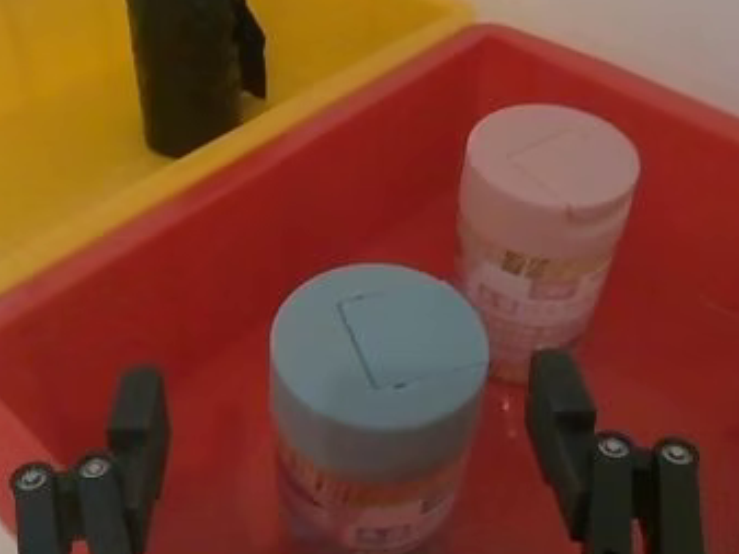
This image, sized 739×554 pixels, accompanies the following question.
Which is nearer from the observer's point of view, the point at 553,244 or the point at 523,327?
the point at 553,244

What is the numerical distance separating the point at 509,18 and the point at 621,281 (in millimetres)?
160

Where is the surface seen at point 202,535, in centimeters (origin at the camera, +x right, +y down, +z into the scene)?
(-4.8, 7.3, 24.9)

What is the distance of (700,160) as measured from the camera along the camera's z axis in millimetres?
294

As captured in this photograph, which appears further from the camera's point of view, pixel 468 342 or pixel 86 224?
pixel 86 224

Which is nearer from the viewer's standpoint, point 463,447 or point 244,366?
point 463,447

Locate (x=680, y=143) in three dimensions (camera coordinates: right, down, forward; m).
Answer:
(0.106, -0.046, 0.296)

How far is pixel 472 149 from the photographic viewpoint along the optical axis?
0.822 ft

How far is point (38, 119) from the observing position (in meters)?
0.383

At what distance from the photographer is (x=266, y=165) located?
0.863ft

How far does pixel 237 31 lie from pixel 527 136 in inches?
5.76

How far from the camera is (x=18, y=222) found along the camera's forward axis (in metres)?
0.337

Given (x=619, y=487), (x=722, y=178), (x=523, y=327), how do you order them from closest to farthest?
(x=619, y=487)
(x=523, y=327)
(x=722, y=178)

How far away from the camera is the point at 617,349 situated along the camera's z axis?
30.4 centimetres

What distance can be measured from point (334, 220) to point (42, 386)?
0.381ft

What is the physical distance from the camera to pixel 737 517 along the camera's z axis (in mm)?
263

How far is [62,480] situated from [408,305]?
8.6cm

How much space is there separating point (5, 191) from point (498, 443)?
0.223 meters

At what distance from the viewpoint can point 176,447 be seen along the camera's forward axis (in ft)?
0.873

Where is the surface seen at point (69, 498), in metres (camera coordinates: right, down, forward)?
(-0.052, 0.038, 0.148)

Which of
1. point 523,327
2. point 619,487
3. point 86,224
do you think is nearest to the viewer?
point 619,487

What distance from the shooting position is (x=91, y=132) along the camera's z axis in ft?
1.246

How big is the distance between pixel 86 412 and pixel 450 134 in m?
0.171
